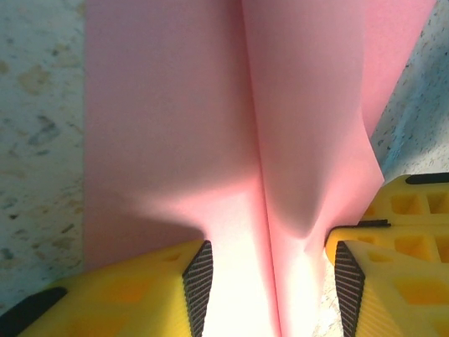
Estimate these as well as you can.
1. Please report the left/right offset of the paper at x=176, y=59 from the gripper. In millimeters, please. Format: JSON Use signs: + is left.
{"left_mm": 18}
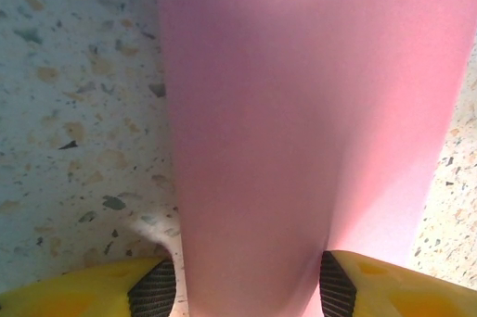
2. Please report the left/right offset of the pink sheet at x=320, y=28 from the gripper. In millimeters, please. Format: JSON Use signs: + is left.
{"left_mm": -16}
